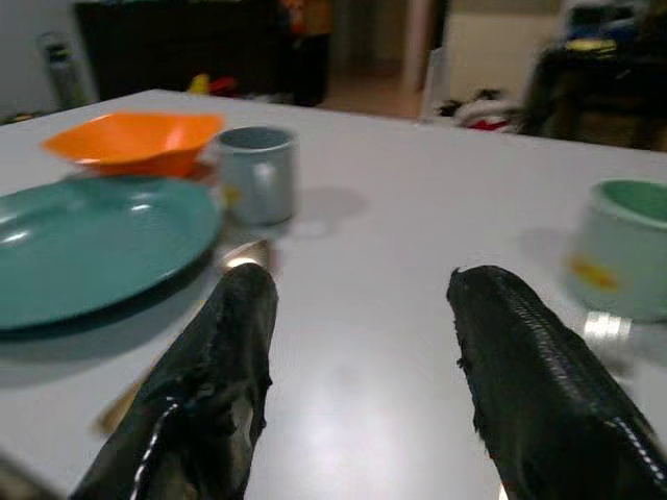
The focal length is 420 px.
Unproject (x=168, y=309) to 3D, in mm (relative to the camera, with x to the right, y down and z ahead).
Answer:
(-118, 45, 299)

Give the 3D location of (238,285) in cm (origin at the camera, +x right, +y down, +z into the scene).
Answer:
(-1.9, 0.8, 8.2)

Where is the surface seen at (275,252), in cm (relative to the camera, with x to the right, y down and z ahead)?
(-5.1, 0.5, 36.7)

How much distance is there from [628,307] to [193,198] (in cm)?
35.8

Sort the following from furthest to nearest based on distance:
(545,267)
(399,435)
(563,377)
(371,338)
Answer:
(545,267) > (371,338) > (399,435) > (563,377)

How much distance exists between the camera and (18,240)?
36.1cm

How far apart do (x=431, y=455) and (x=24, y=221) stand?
389mm

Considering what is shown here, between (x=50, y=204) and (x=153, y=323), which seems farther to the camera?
(x=50, y=204)

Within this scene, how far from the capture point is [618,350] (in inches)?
10.70

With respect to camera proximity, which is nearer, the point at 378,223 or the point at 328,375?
the point at 328,375

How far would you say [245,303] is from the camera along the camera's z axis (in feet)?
0.256

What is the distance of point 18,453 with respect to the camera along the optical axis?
209 mm

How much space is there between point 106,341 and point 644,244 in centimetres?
35.2

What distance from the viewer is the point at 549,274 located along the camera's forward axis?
344mm

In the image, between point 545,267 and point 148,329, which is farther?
point 545,267

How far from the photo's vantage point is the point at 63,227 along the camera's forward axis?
0.380 m

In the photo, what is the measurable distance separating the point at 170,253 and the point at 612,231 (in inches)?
12.46

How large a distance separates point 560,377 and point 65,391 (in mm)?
268

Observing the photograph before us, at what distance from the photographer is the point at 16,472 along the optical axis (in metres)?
0.202

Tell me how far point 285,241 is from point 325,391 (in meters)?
0.170

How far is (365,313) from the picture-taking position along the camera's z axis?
30.2 centimetres

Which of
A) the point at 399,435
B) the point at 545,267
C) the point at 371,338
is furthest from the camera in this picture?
the point at 545,267

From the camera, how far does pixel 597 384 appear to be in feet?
0.190
